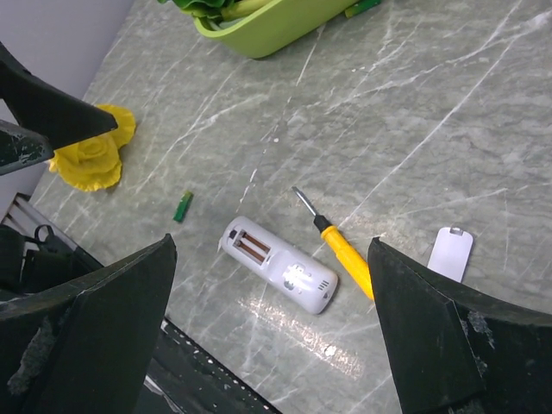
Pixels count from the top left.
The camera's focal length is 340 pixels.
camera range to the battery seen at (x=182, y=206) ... 45.2 cm
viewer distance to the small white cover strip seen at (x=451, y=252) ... 28.2 cm
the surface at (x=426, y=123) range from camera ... 33.4 cm
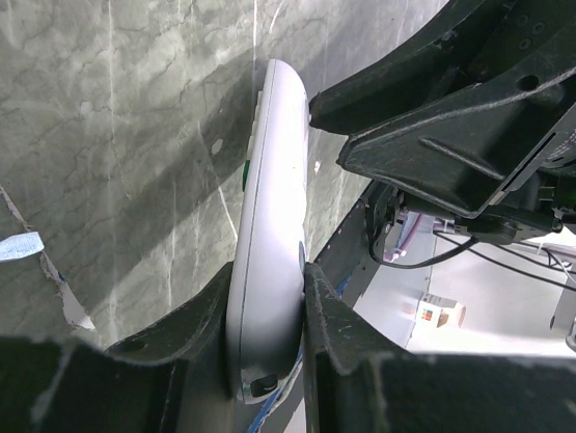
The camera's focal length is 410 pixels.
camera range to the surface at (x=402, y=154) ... 17.3 cm
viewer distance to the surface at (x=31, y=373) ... 3.2 cm
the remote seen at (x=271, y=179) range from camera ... 12.7 cm
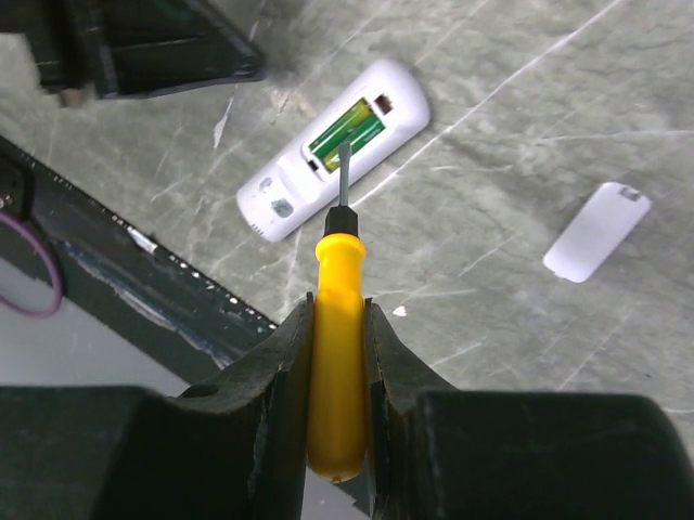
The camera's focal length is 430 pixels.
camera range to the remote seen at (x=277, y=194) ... 27.4 cm
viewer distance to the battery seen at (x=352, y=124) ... 24.3 cm
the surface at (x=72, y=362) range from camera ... 45.3 cm
